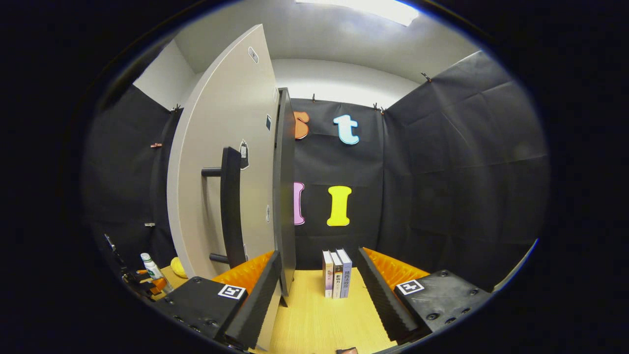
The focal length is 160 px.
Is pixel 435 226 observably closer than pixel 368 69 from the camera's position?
Yes

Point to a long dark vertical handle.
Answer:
(231, 206)

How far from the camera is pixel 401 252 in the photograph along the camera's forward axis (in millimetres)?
869

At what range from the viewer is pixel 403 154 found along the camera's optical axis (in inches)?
38.46

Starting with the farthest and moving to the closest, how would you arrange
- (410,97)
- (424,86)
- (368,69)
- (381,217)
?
(368,69) → (381,217) → (410,97) → (424,86)

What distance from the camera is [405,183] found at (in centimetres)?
95.4

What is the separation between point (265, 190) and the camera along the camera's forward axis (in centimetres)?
36.7

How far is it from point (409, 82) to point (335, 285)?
236.6 centimetres

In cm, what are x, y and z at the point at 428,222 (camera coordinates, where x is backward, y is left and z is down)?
(-72.1, -65.3, 27.4)

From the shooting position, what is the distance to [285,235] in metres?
0.483

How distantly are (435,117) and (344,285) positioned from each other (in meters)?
1.077

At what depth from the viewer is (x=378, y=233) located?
1.108 metres

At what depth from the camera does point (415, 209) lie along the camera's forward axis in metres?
0.836

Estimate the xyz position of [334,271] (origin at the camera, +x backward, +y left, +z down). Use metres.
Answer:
(-0.514, -0.073, 0.396)

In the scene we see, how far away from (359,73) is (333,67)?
11.40 inches

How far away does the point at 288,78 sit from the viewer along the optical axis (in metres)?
1.164

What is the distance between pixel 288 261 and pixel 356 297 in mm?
378

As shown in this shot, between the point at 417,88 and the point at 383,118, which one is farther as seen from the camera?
the point at 383,118
